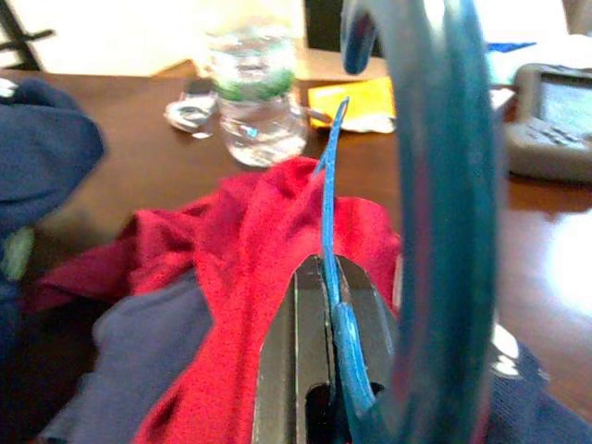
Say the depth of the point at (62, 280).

Approximately 9.8 inches.

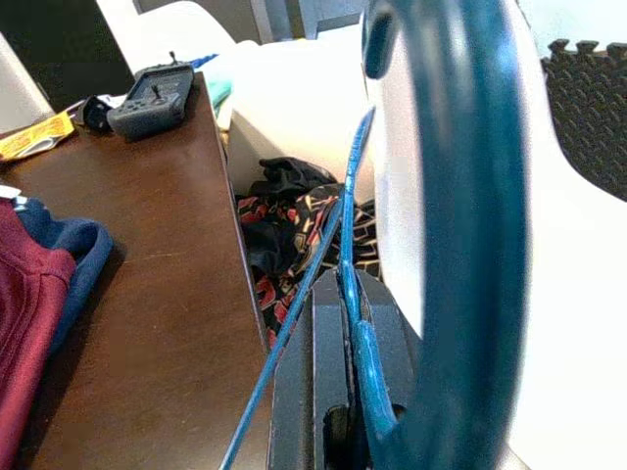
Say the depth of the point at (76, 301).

Approximately 11.0 inches.

